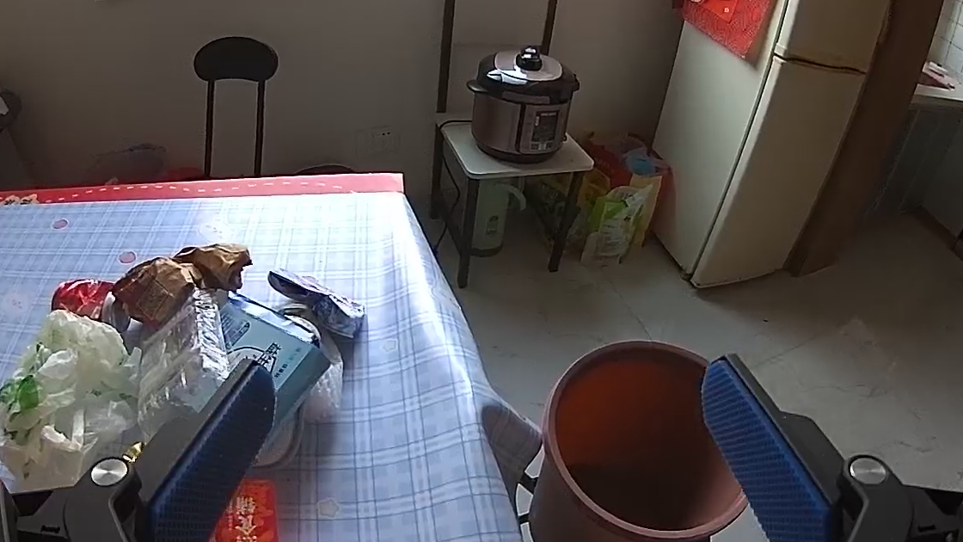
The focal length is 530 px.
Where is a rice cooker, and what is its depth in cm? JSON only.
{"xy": [522, 93], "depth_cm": 134.8}
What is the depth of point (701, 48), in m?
1.567
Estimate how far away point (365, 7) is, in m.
1.450
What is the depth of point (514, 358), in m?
1.469
